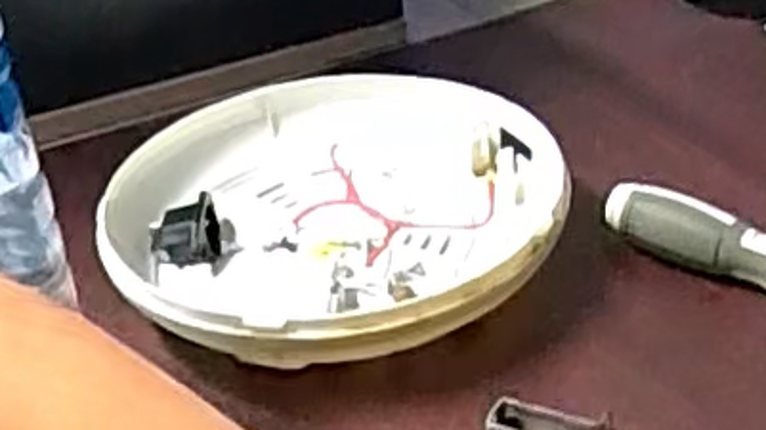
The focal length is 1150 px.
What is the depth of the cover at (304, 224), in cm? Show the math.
Edge pixels: (100, 263), (570, 176)
Real size: about 21.5 cm
Size in the image = sqrt((570 - 100)^2 + (263 - 176)^2) = 478 px
Distance = focal length * real size / size in the image = 1150 * 21.5 / 478 = 51.7 cm
